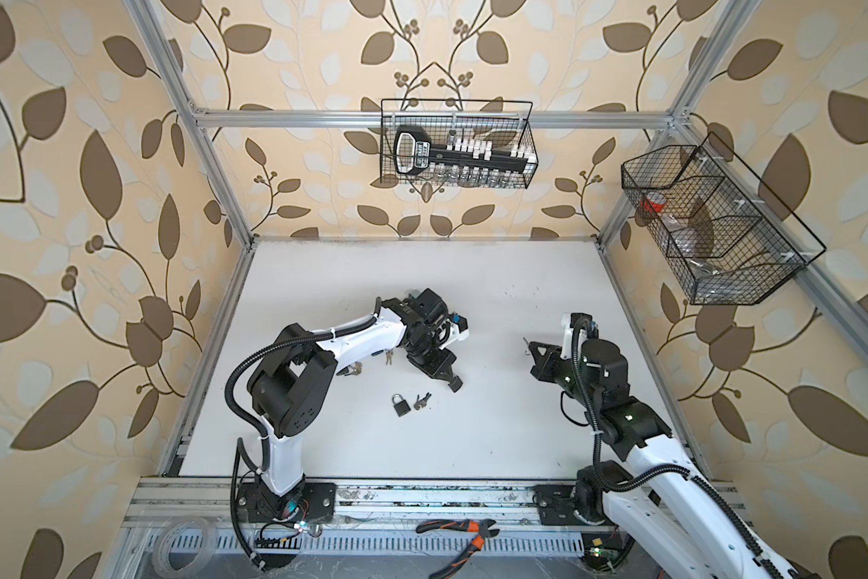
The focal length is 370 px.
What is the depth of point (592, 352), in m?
0.605
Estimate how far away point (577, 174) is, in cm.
107.9
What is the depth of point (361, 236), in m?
1.268
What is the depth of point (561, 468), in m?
0.802
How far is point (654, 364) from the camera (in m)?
0.998
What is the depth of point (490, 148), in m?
0.837
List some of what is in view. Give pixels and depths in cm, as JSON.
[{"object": "black socket tool set", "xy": [414, 150], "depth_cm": 85.8}, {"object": "orange black pliers", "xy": [482, 529], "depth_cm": 71.6}, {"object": "aluminium base rail", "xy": [490, 506], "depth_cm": 75.9}, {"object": "red capped item in basket", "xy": [653, 202], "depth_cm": 89.7}]
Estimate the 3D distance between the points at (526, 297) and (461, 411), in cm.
39.6
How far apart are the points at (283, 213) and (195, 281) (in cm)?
33.8
